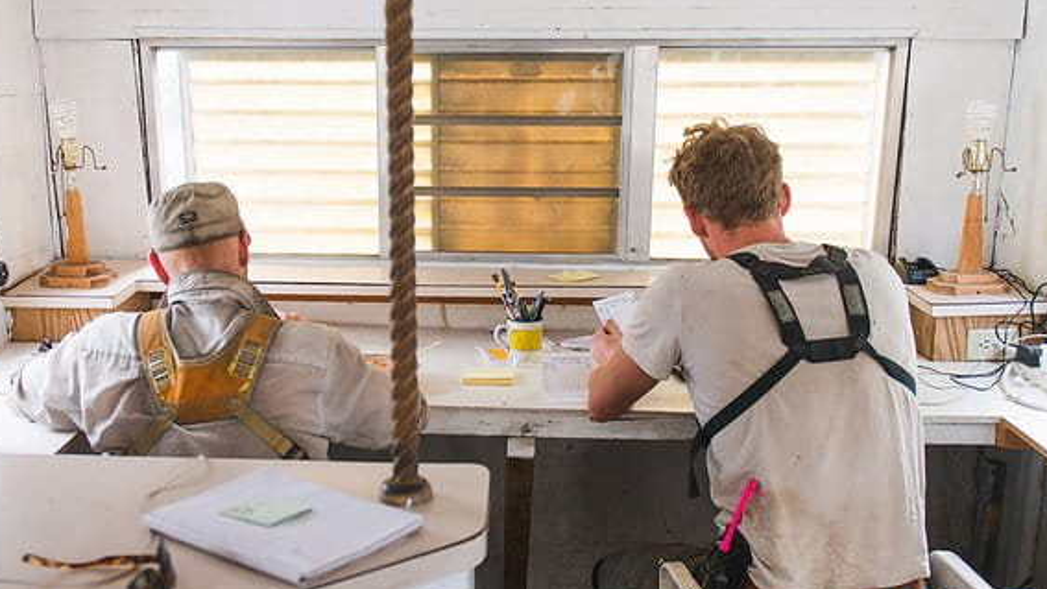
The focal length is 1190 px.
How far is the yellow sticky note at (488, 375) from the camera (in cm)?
307.8
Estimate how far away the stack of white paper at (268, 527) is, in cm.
138.7
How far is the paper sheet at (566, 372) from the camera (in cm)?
294.9
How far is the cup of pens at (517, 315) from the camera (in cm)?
328.5
